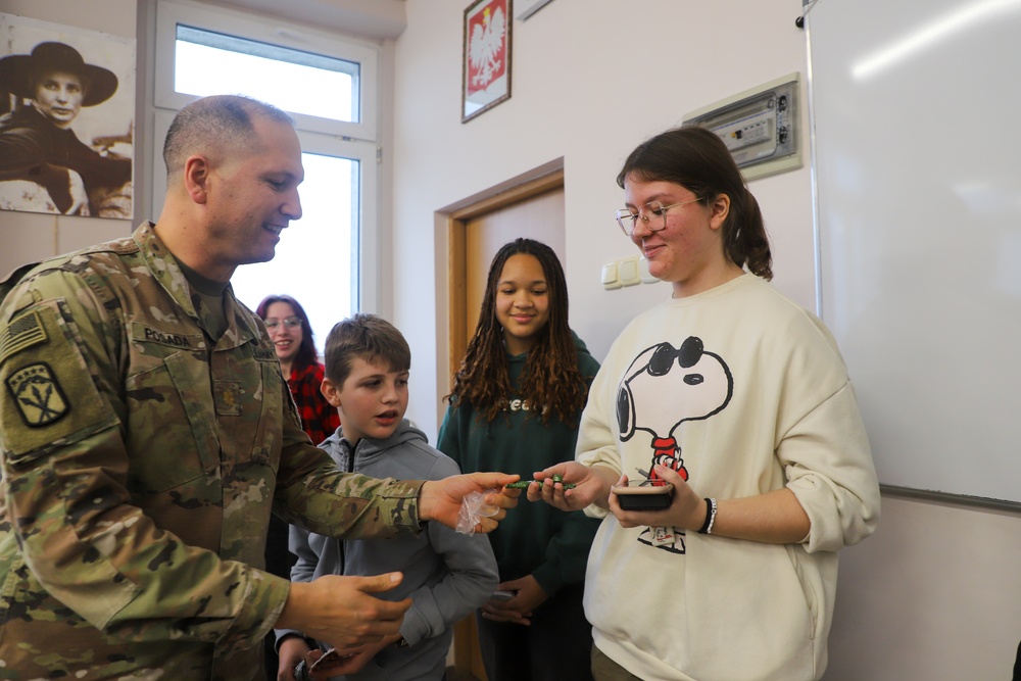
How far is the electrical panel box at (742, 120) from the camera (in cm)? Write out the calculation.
Edges: (682, 123), (800, 76)
Real size: about 35.3 cm
Size in pixels = sqrt((800 - 682)^2 + (123 - 76)^2) = 127 px
Focal length: about 710 px
Depth = focal length * real size / size in pixels = 710 * 35.3 / 127 = 197.3 cm
